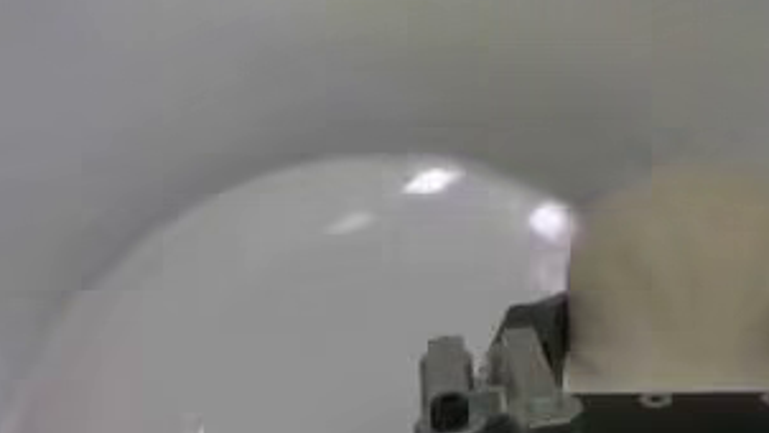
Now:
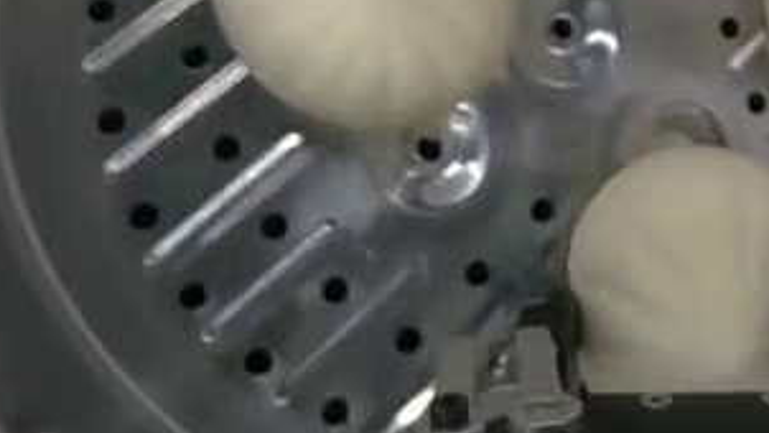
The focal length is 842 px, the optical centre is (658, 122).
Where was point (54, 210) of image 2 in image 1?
out of view
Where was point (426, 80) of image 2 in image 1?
out of view
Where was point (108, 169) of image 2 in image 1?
out of view
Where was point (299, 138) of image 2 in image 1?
out of view
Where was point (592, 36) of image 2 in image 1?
out of view
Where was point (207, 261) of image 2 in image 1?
out of view
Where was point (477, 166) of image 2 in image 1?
out of view
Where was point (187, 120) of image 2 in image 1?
out of view
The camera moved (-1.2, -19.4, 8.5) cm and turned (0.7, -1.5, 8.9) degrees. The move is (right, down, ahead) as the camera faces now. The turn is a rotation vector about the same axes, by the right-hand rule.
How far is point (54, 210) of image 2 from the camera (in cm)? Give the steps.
In image 1: out of view, so can't triangulate
Depth by eye ≈ 20.2 cm
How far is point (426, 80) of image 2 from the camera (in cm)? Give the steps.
In image 1: out of view, so can't triangulate
Depth by eye ≈ 20.5 cm
